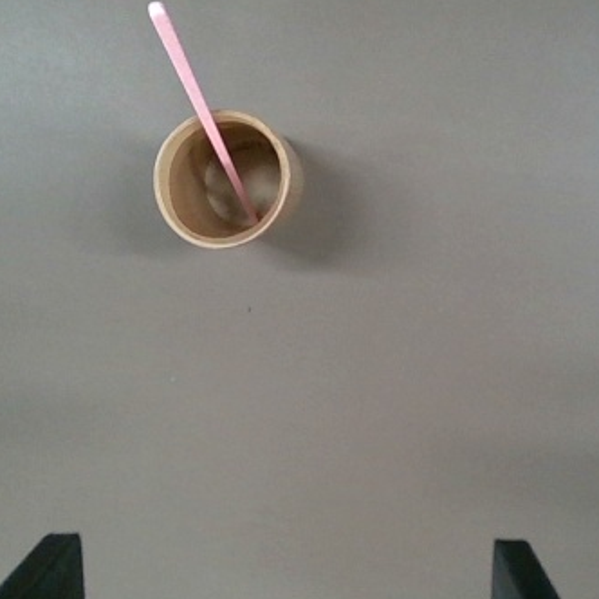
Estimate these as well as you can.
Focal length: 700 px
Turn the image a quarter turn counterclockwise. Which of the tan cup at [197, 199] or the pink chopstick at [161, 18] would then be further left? the pink chopstick
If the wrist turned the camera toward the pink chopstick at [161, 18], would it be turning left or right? left
